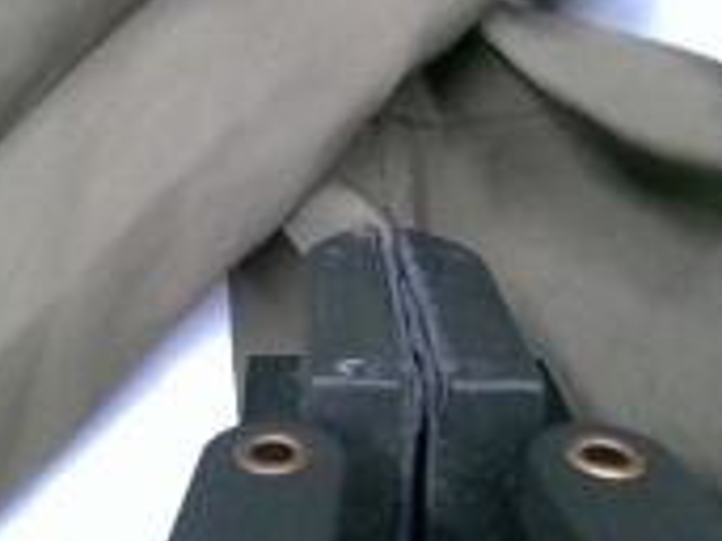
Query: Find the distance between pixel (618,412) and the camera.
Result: Approximately 0.101 m.
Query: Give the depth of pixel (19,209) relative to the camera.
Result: Approximately 0.115 m.
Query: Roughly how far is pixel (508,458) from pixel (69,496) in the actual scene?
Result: Approximately 0.060 m.
